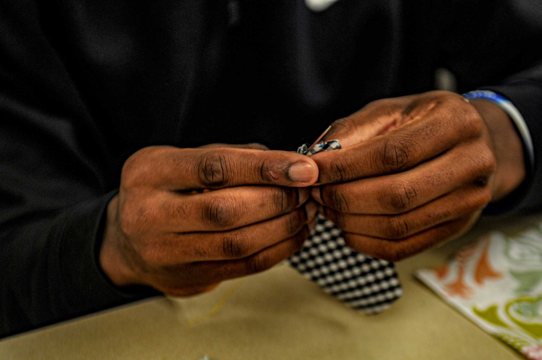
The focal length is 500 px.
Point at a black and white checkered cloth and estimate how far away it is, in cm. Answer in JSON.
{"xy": [344, 263], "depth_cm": 27.6}
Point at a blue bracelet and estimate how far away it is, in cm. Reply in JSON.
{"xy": [513, 117], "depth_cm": 28.6}
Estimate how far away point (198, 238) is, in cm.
21.8
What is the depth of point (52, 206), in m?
0.288
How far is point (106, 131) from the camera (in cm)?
30.7
